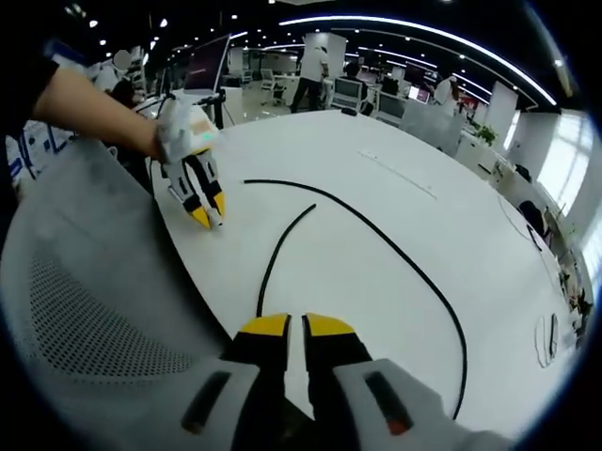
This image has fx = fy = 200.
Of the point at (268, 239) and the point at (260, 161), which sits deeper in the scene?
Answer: The point at (260, 161)
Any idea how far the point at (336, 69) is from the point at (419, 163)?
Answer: 340.0 cm
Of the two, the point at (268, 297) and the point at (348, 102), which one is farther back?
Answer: The point at (348, 102)
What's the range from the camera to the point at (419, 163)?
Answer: 61.6 cm
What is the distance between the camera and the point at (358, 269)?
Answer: 28.8 cm
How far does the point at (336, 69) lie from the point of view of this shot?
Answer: 273.8 cm
